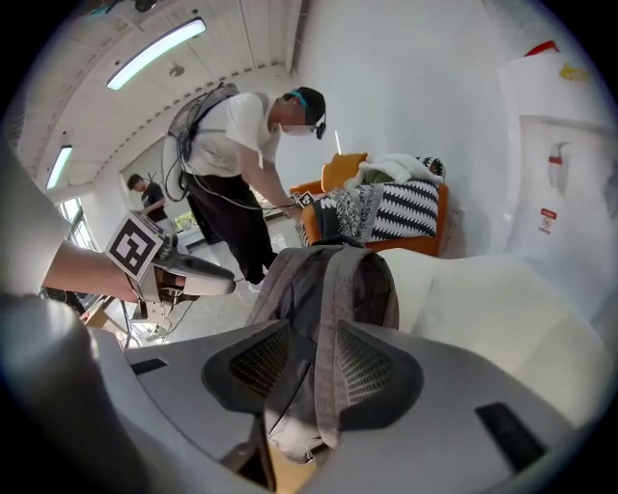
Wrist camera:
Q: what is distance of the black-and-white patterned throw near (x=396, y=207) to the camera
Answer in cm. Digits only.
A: 44.5
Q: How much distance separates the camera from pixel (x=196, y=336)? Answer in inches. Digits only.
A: 27.4
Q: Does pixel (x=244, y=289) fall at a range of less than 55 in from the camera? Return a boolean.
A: True
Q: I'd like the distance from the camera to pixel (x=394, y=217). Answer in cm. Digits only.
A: 45.1
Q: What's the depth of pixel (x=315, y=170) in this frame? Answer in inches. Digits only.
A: 94.6
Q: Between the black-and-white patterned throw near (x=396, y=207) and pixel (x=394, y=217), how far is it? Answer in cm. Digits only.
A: 3.4
